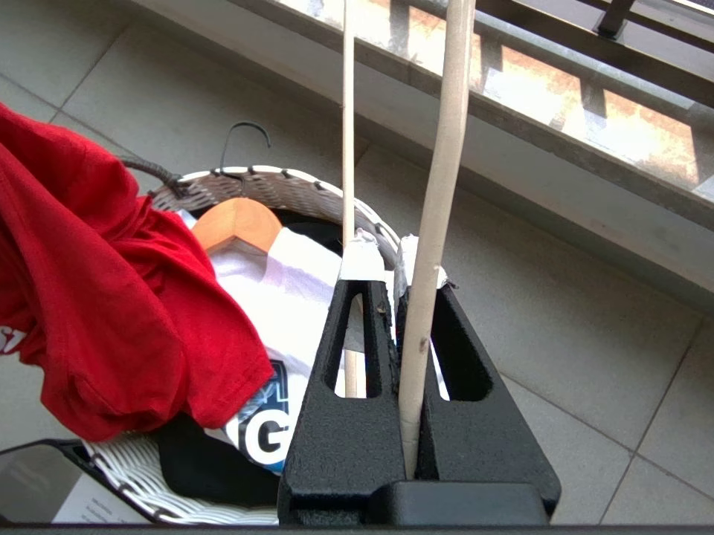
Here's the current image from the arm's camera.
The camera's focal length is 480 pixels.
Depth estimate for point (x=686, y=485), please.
Close to 67.2 cm.
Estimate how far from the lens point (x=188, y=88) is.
It's roughly 93.4 cm from the lens.
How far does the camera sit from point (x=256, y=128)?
About 89.5 cm.
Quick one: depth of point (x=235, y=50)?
Depth: 84.0 cm.
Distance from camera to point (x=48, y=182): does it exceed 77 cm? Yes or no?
no
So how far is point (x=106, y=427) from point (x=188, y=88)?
They're about 71.9 cm apart.
